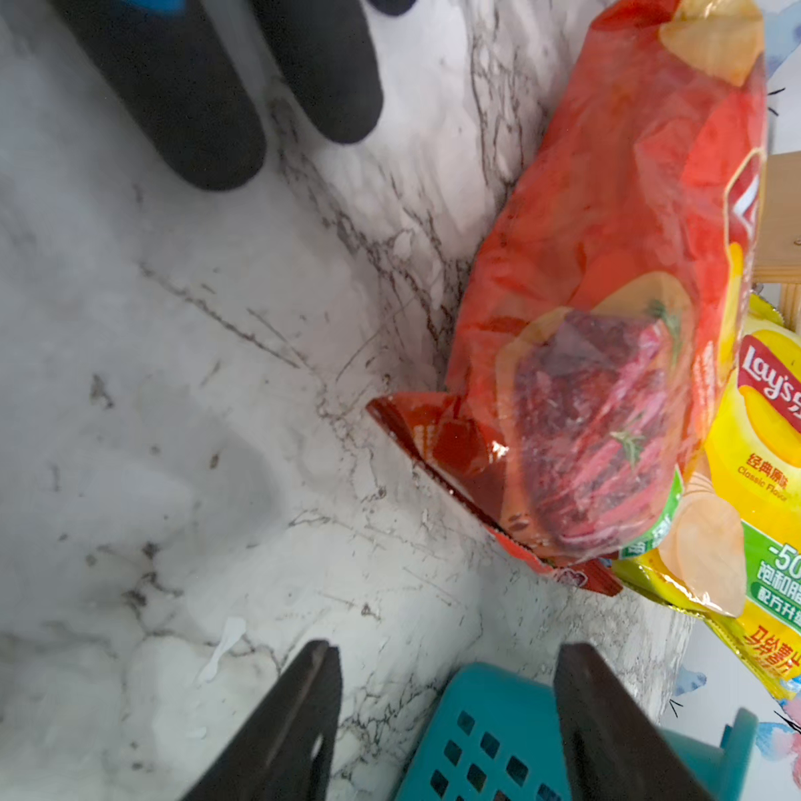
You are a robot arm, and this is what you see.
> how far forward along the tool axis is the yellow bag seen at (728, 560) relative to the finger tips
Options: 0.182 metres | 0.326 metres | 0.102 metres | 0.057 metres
0.102 metres
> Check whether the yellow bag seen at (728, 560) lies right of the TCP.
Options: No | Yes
Yes
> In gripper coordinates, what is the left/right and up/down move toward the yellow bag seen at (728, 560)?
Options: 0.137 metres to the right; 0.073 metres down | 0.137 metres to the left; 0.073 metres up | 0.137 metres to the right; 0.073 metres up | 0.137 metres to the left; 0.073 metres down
0.137 metres to the right; 0.073 metres down
